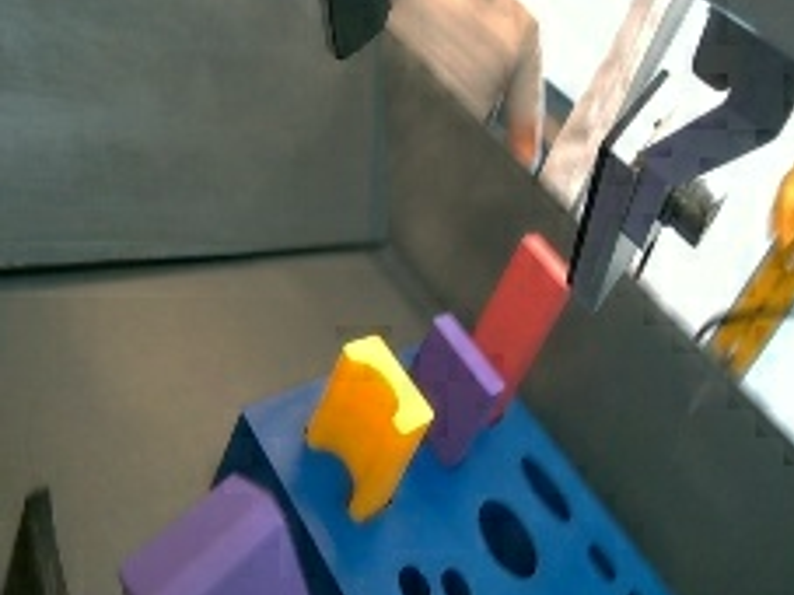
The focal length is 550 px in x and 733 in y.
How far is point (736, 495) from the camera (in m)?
0.460
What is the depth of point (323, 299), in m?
0.483
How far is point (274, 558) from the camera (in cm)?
16.4
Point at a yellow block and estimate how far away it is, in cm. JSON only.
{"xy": [372, 414], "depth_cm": 28.9}
